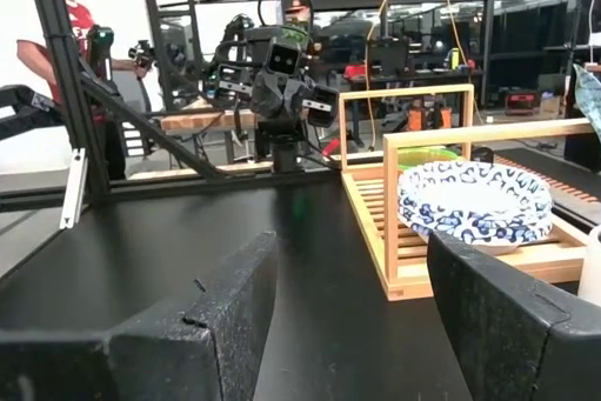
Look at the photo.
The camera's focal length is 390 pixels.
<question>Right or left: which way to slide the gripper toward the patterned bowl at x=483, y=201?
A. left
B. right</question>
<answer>B</answer>
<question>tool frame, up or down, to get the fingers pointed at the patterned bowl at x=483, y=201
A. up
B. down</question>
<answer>B</answer>
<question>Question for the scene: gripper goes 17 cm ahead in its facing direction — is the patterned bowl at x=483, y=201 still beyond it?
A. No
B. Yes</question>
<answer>B</answer>
